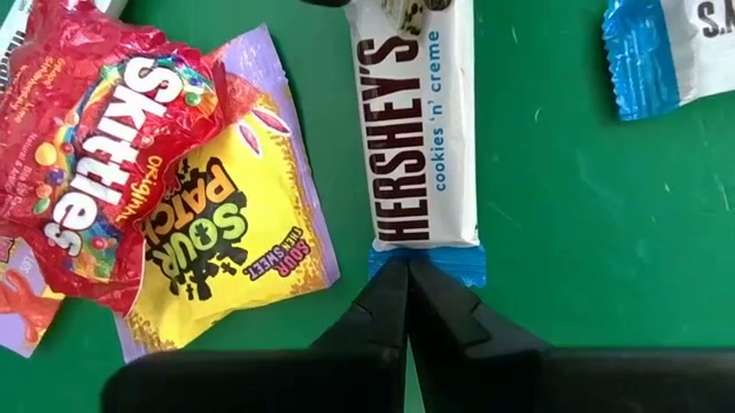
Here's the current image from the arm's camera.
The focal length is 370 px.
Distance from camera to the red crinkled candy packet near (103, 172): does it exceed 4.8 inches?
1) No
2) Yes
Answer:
1
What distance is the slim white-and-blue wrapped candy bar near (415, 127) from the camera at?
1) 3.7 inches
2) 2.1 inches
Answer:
1
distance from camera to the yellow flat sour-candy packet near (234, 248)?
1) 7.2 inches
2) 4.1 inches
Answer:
2
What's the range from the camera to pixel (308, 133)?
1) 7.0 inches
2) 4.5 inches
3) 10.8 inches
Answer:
2
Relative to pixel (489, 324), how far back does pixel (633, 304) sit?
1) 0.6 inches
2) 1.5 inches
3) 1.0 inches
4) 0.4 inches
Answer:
2
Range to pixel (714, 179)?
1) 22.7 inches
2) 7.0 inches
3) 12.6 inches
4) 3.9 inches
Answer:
4
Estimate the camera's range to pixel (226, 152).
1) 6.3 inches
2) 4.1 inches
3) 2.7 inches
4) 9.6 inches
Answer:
2
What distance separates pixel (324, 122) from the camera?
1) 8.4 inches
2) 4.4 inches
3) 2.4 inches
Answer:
2
